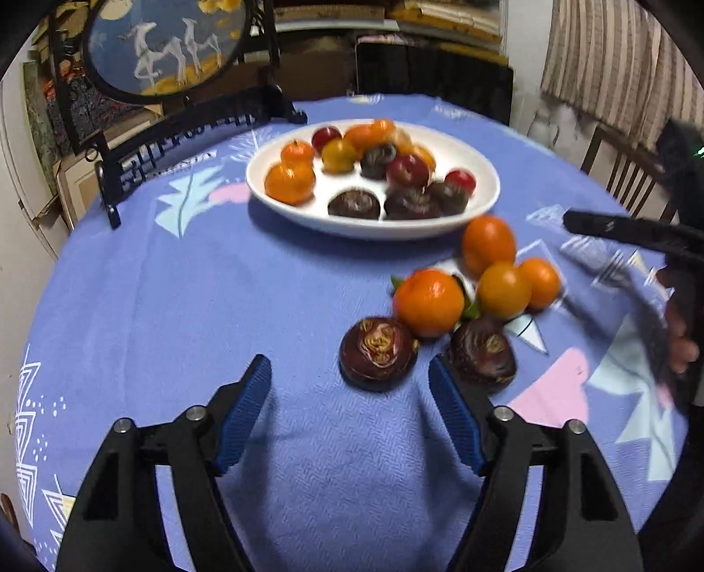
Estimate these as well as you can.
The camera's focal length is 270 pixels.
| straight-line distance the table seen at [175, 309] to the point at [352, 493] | 6.7 inches |
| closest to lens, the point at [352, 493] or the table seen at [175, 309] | the point at [352, 493] |
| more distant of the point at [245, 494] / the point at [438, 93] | the point at [438, 93] |
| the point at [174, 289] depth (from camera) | 7.3 inches |
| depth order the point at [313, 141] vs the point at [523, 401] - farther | the point at [313, 141] |
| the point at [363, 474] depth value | 4.3 inches |
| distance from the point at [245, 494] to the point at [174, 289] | 6.3 inches |
